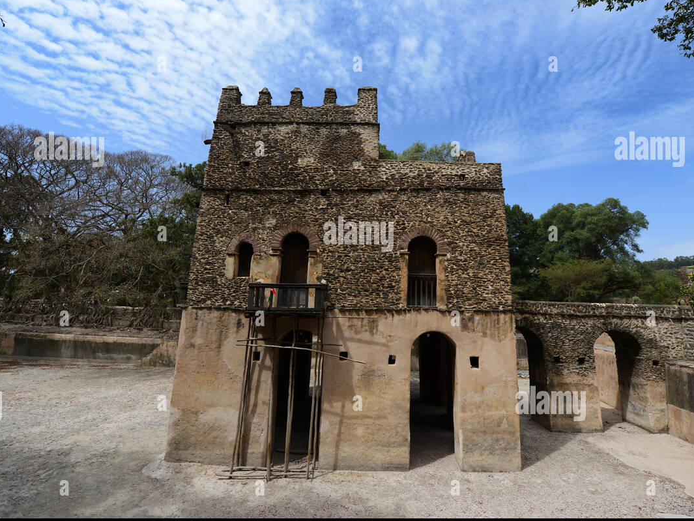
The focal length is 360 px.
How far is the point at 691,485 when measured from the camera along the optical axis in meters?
10.0

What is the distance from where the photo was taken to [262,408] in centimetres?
1114

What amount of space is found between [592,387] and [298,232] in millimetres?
13531

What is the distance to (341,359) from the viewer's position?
37.1 ft

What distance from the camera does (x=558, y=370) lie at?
14.6 m

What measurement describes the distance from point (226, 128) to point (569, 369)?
16.2 meters

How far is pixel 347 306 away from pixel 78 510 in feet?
26.8

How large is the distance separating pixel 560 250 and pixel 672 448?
100 feet

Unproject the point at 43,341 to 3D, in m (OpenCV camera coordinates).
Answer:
(-19.80, 5.29, 24.45)

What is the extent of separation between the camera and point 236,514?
8620mm

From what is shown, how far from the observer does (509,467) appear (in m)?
10.8

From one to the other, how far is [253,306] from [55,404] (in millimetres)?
12219

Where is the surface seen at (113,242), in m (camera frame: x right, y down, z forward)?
(-17.74, -1.34, 28.38)

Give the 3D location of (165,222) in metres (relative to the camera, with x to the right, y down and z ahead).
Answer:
(-13.86, -2.90, 28.46)

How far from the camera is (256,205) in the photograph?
40.6ft

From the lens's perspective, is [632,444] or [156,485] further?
[632,444]

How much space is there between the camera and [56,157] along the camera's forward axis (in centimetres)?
3498

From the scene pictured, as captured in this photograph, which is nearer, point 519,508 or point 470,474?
point 519,508

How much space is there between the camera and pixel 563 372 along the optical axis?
14574mm

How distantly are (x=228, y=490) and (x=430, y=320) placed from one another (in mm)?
7346
